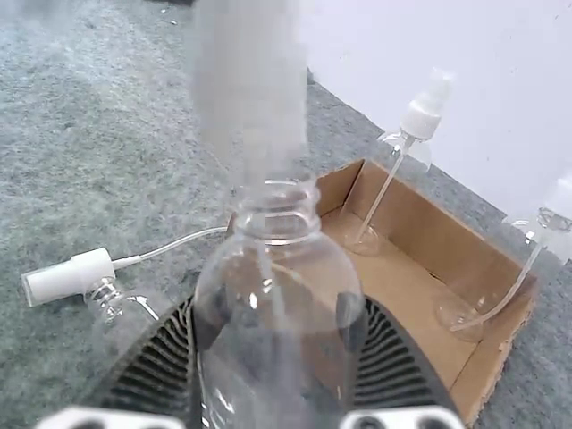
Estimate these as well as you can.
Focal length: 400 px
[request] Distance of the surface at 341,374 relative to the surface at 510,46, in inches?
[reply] Approximately 20.0in.
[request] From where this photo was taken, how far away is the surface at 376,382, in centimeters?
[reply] About 9.3cm from the camera.
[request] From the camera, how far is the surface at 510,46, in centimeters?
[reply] 47.7cm or so.
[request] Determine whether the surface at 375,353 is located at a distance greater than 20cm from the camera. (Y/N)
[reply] N
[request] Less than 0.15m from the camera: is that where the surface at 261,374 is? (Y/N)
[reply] Y
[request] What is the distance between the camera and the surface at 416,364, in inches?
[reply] Somewhere near 3.7in.
